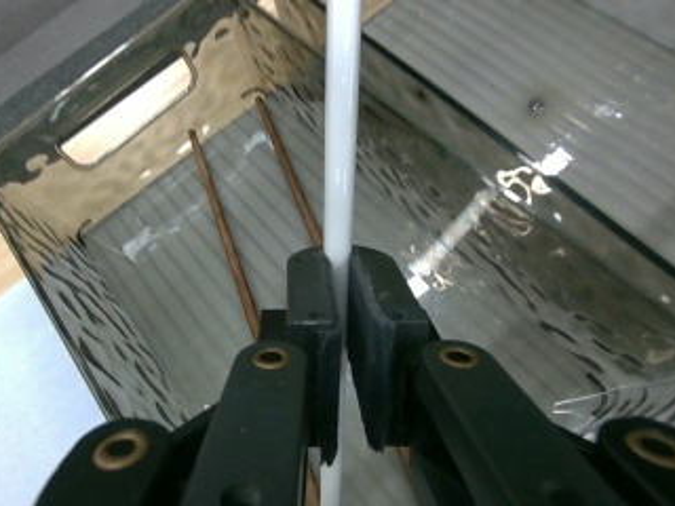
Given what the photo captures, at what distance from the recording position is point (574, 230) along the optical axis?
0.511ft

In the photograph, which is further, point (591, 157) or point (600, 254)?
point (591, 157)

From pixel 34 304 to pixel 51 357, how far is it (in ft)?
0.12

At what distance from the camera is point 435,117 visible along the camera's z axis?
17.8 centimetres

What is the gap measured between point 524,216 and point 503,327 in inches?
2.80

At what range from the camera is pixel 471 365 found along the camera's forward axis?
2.75 inches

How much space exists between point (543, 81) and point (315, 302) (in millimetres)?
239

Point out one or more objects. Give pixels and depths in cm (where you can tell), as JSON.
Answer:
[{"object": "brown chopsticks", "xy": [220, 226], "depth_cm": 25.1}, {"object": "white chopstick", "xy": [342, 127]}]

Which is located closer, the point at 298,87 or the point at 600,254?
the point at 600,254

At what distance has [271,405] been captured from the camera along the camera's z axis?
0.197 ft

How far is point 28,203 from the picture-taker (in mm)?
224

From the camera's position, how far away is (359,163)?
0.25 m

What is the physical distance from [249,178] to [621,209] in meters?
0.19

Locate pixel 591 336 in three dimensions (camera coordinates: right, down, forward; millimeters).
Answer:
(98, 32, 186)

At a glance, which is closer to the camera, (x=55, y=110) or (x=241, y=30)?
(x=55, y=110)

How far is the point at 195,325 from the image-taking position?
234mm

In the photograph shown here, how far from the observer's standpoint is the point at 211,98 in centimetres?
27.1

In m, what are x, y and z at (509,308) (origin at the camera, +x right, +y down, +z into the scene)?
(0.079, 0.026, 0.220)
